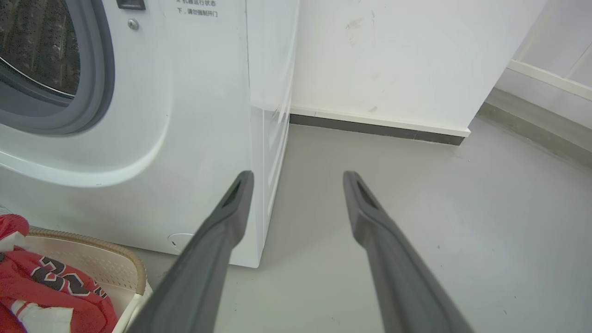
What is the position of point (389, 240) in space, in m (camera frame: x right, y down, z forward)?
(0.031, 0.025, 0.074)

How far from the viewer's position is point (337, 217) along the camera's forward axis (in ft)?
2.023

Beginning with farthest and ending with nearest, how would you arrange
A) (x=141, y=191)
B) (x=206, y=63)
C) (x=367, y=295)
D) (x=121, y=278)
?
1. (x=367, y=295)
2. (x=121, y=278)
3. (x=141, y=191)
4. (x=206, y=63)

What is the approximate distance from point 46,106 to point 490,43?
101.2cm

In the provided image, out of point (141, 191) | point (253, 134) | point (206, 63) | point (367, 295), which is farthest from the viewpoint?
point (367, 295)

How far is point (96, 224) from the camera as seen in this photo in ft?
1.381

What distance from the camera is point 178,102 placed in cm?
21.8

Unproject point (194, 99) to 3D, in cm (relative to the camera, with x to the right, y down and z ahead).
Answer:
(-9.3, -6.1, 21.3)

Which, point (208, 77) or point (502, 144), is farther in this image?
point (502, 144)

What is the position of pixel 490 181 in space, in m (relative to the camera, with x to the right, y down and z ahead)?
(0.669, 0.060, 0.756)

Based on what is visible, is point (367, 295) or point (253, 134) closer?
point (253, 134)

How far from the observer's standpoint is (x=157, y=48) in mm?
202

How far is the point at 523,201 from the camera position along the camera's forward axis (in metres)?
0.696

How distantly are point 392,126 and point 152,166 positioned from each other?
0.810 m

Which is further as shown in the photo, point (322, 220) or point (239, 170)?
point (322, 220)

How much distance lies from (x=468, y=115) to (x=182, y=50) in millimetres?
940

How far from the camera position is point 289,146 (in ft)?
2.711

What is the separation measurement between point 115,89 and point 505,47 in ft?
3.046

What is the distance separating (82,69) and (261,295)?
46.4 centimetres

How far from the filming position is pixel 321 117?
0.890m

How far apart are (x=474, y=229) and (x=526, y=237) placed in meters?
0.148

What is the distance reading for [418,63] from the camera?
70.6 cm

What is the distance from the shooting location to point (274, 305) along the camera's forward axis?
0.454 meters
